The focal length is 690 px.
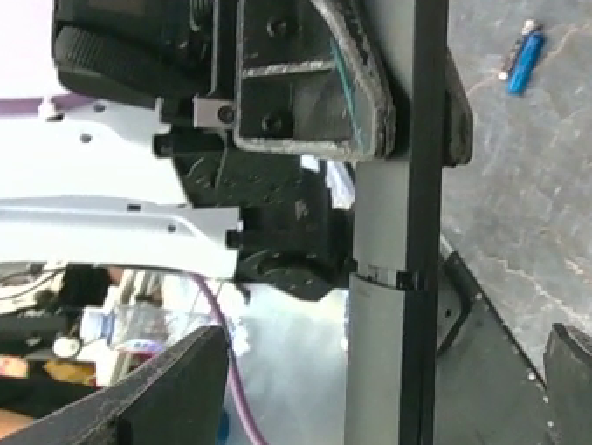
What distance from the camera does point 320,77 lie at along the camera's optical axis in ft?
0.638

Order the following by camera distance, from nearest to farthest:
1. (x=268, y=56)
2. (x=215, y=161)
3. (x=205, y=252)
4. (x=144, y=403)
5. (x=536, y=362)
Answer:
(x=144, y=403) < (x=268, y=56) < (x=215, y=161) < (x=536, y=362) < (x=205, y=252)

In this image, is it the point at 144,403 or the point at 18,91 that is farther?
the point at 18,91

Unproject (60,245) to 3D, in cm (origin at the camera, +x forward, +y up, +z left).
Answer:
(44.7, -1.5, 14.4)

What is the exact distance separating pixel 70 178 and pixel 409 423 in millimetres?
269

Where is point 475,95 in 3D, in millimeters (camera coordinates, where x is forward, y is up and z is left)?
(501, 95, -134)

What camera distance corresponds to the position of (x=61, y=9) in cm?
28.4

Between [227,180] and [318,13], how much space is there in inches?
6.86

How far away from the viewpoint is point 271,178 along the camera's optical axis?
36.5 centimetres

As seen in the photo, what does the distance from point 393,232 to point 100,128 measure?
0.236 metres

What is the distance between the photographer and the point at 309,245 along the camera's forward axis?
46.2 centimetres

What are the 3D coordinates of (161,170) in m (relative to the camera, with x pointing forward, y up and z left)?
(0.367, 0.027, 0.068)

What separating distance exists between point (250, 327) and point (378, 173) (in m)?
0.700

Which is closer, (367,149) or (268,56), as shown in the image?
(367,149)

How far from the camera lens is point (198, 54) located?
30.2 centimetres

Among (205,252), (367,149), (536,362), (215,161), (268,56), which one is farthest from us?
(205,252)

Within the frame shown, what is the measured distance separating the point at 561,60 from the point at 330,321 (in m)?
0.333

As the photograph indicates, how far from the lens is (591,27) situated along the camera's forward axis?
1.320 feet

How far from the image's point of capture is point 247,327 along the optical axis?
2.835 ft

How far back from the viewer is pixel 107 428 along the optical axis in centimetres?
9.4

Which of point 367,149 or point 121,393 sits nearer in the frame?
point 121,393

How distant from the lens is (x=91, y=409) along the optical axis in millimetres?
103

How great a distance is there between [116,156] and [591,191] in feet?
0.858
